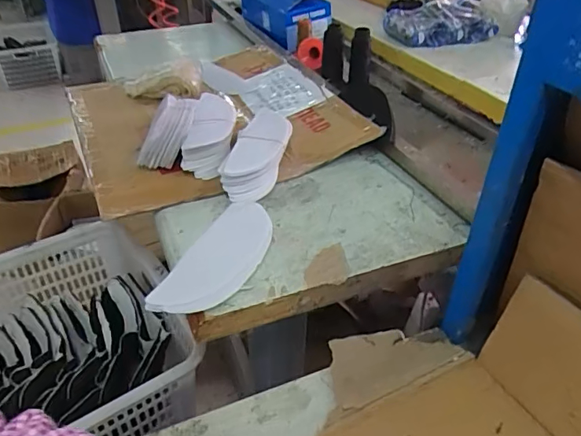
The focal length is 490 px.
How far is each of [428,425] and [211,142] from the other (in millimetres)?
512

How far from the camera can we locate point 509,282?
542 millimetres

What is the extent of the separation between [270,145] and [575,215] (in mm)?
453

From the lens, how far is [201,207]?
73.6 centimetres

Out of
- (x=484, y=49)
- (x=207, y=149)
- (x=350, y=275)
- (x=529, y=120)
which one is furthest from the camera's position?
(x=484, y=49)

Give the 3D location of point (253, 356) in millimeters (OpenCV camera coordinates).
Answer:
(-90, 336, 1176)

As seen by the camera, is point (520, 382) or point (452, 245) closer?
point (520, 382)

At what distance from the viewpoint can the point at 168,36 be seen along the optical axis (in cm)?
139.2

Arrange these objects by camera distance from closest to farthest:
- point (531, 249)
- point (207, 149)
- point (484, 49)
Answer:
point (531, 249), point (207, 149), point (484, 49)

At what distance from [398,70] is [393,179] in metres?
0.401

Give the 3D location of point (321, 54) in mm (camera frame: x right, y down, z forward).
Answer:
(74, -385, 1152)

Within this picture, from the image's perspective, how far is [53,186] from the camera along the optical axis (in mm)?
1592

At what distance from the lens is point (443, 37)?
109.9 cm

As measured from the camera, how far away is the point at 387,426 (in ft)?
1.647

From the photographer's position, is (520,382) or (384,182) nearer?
(520,382)

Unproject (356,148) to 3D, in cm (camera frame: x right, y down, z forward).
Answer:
(11.3, -12.0, 84.2)

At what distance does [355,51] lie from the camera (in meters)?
1.111

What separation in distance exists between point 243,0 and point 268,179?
96.9cm

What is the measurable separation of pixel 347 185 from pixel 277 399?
37.4 centimetres

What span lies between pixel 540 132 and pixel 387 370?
0.955ft

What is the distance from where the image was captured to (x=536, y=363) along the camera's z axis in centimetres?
50.6

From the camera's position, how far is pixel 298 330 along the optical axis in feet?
3.748

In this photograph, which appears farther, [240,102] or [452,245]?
[240,102]
